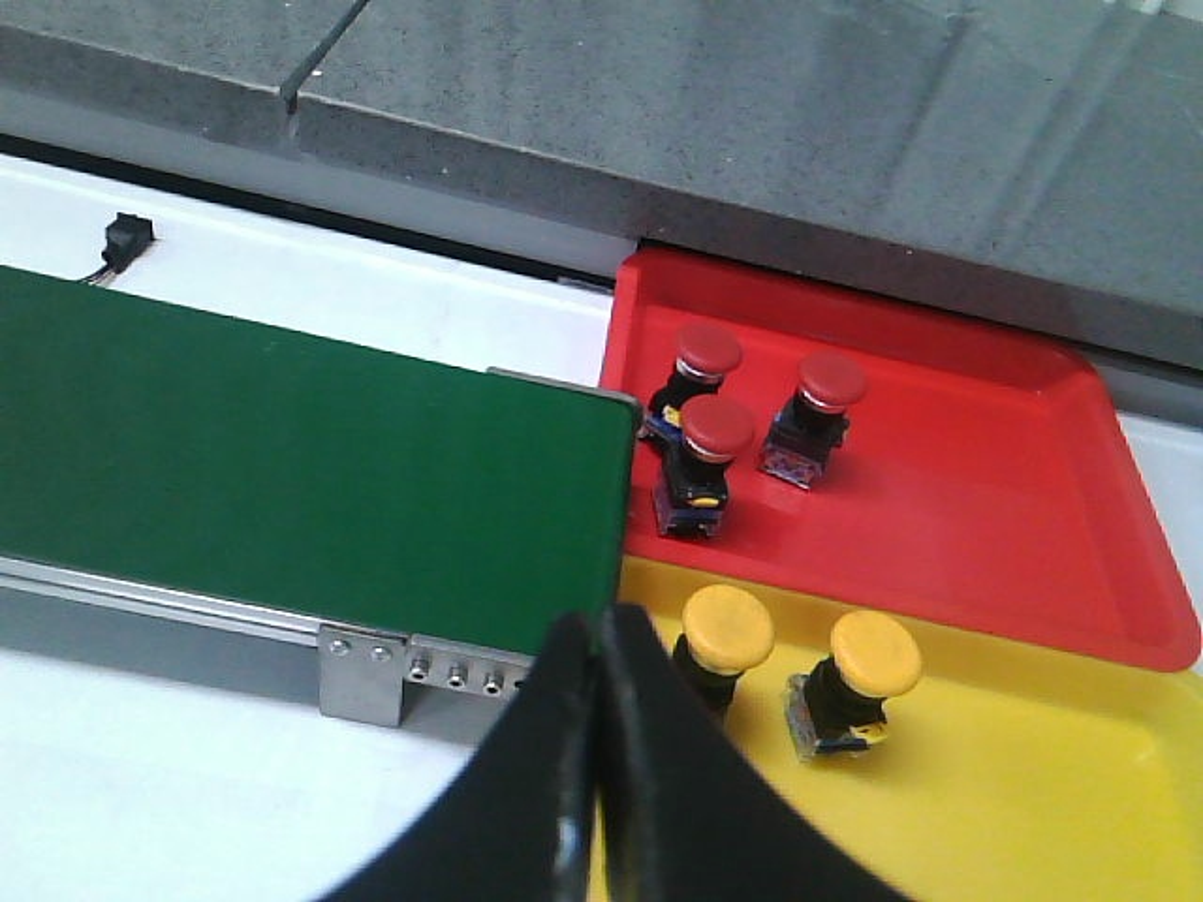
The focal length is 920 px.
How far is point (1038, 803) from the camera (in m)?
0.42
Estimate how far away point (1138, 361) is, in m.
0.62
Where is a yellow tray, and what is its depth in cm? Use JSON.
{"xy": [1038, 771], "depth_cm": 43.7}
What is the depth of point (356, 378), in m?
0.43
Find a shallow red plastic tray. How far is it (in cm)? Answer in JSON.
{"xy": [980, 502], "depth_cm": 55.4}
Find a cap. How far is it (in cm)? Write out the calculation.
Location: (724, 619)
Edge pixels: (712, 584), (743, 669)
Span in pixels = √((743 - 712)² + (669 - 584)²) = 90 px
Physical span ≈ 3.6 cm
Distance = focal length · physical span / span in pixels = 920 · 3.6 / 90 = 36.8 cm
